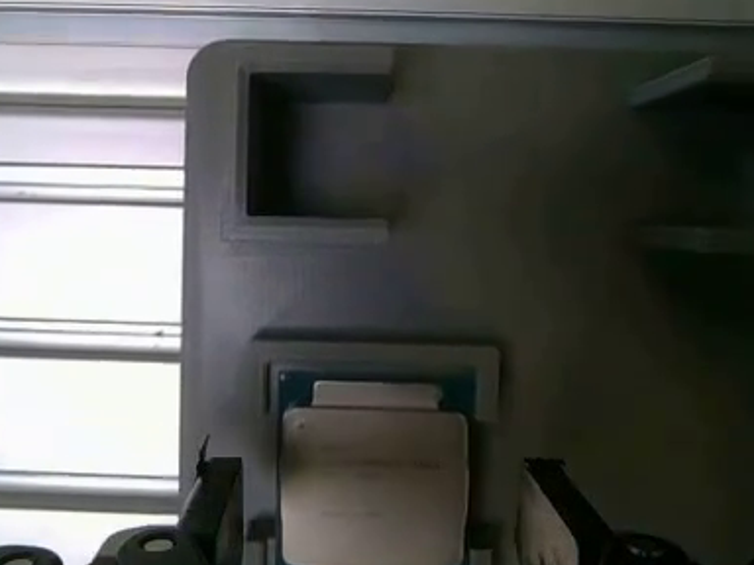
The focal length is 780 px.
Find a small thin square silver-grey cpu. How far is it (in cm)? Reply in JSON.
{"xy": [374, 481], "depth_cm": 17.5}
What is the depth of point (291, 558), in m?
0.176
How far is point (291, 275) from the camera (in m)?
0.187
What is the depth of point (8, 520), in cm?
20.0
